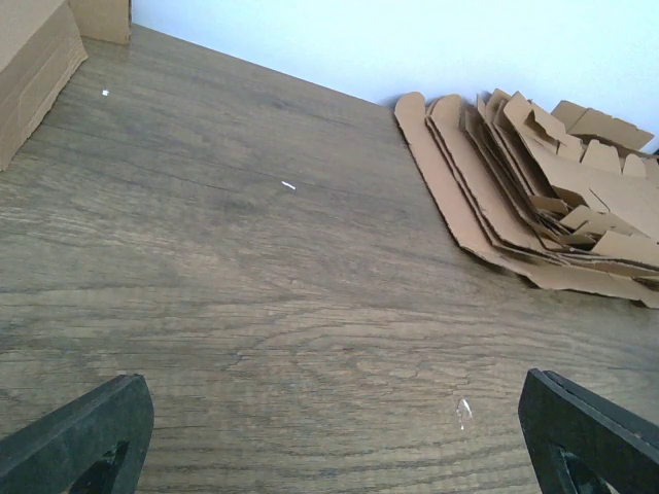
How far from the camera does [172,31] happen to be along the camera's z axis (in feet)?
1.65

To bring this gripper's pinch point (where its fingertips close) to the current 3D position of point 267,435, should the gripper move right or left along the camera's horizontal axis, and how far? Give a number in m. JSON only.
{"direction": "left", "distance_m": 0.036}

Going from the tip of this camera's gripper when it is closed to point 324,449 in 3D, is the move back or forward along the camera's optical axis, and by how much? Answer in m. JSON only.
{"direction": "forward", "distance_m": 0.129}

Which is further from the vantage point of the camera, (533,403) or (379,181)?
(379,181)

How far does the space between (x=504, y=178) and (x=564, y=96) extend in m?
0.28

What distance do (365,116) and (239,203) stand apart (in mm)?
279

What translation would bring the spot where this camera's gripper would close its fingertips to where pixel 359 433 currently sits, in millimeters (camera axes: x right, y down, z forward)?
(15, 74, 143)

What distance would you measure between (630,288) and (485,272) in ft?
0.69

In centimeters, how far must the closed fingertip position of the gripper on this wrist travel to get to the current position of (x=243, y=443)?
14.0

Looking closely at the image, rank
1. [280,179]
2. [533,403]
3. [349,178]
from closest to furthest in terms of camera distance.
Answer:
[533,403] < [280,179] < [349,178]

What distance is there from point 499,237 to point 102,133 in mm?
386

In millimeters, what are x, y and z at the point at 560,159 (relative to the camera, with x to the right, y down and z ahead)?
(353, -142, 622)

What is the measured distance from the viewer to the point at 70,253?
0.794 feet

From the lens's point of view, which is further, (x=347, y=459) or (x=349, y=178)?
(x=349, y=178)

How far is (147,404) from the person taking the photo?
0.10 m

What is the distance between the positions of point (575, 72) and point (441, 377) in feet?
1.94

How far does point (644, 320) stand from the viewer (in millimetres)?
463

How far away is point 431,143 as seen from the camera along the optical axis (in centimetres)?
55.1

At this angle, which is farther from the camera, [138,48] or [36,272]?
[138,48]

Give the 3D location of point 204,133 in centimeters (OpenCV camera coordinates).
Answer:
(-12.1, -11.0, 37.5)

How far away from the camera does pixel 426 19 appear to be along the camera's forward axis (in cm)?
53.8

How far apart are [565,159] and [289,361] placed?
1.940 ft

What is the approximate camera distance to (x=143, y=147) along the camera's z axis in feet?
1.08

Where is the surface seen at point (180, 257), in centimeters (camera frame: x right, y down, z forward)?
(-10.3, 0.5, 27.1)

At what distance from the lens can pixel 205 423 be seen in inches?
8.20

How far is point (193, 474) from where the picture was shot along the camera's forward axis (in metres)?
0.19

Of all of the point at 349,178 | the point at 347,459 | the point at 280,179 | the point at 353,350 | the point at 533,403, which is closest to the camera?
the point at 533,403
